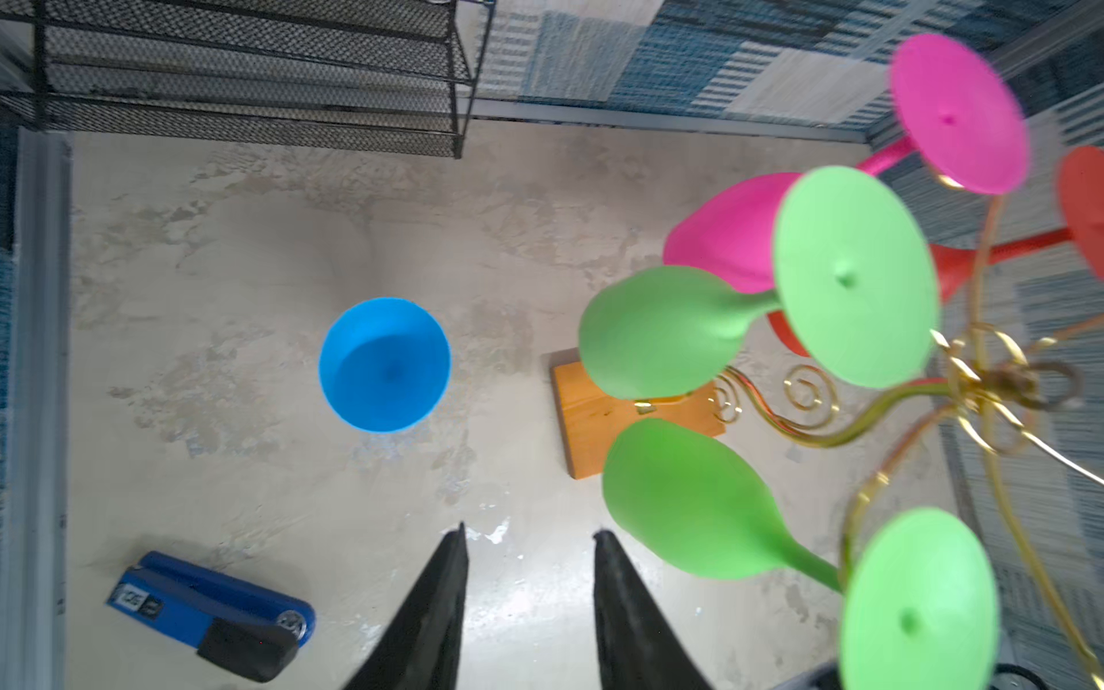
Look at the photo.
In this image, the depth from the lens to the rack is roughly 0.377 metres.
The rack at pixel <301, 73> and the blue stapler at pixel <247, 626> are 0.461 metres apart.
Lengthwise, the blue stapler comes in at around 0.146 metres.
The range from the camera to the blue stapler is 0.308 metres.
